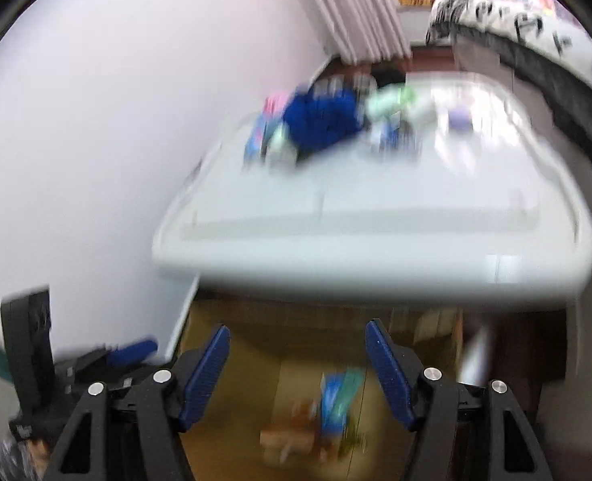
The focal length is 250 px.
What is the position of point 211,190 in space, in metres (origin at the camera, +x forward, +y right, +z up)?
(0.433, -0.155, 0.095)

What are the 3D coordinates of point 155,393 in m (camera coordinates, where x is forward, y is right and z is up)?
(0.057, -0.044, -0.046)

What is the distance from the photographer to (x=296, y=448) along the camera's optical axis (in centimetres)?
38.7

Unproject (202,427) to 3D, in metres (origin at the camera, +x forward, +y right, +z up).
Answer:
(0.296, -0.156, -0.300)

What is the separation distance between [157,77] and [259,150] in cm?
50.0

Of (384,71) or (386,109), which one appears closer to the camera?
(386,109)

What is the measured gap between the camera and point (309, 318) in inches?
10.54

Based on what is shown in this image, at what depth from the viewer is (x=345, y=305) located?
0.247 metres

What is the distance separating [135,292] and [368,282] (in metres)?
0.588

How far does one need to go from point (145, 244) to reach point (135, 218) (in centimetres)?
7.3

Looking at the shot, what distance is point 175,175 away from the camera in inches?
25.36

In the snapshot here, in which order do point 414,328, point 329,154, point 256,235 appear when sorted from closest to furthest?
point 414,328
point 256,235
point 329,154

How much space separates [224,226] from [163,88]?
0.578m

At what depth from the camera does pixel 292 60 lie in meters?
1.199

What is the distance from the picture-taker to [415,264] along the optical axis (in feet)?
0.621

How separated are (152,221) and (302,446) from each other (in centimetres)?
65.9

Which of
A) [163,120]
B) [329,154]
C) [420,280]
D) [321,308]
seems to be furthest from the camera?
[163,120]

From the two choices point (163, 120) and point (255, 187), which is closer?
point (255, 187)

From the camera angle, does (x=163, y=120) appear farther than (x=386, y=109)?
Yes

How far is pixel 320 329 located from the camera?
0.998 feet

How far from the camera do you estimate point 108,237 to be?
1.548 feet

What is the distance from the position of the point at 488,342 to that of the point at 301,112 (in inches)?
22.24

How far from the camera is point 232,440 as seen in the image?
34.6 centimetres
